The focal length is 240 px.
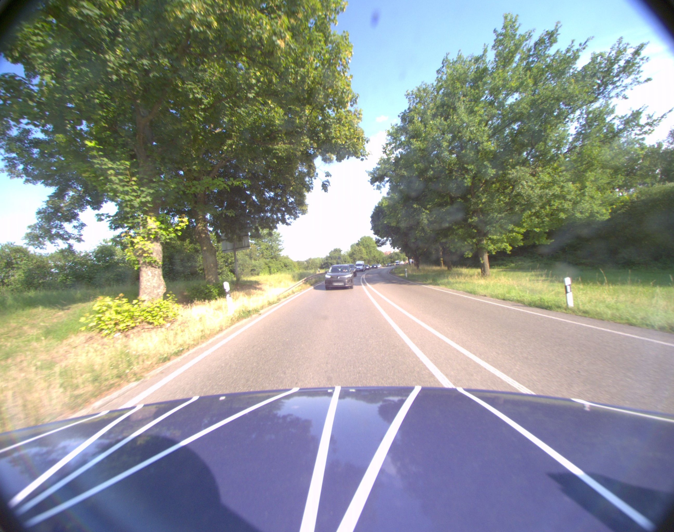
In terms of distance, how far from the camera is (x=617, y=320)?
6034mm

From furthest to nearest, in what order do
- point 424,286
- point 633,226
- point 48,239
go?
point 633,226
point 424,286
point 48,239

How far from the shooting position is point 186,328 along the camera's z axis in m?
5.99

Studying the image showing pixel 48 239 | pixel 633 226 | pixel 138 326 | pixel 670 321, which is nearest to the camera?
pixel 138 326

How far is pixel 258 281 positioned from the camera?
59.3ft

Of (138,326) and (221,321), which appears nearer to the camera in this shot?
(138,326)

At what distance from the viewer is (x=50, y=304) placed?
7631 mm

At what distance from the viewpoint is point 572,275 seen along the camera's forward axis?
21.6 meters

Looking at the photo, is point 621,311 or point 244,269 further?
point 244,269

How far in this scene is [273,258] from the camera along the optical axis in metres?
39.7

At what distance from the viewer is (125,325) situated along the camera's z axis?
5.05 meters

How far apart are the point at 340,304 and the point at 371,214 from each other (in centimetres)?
3363

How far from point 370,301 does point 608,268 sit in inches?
1173

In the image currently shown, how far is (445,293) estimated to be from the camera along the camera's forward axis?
41.3 feet

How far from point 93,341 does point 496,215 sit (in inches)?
681

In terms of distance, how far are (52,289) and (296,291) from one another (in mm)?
15047

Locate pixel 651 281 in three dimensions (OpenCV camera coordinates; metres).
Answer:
(21.12, 0.86, 15.96)

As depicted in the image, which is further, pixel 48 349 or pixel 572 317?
pixel 572 317

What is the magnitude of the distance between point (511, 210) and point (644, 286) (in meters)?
8.90

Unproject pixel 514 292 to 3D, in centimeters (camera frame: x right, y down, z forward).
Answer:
(794, 108, 1063)

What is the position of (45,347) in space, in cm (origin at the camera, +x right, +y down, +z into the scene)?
(-664, 179, 537)

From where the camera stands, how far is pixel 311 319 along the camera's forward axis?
7582 mm

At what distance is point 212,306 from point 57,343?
3798 millimetres
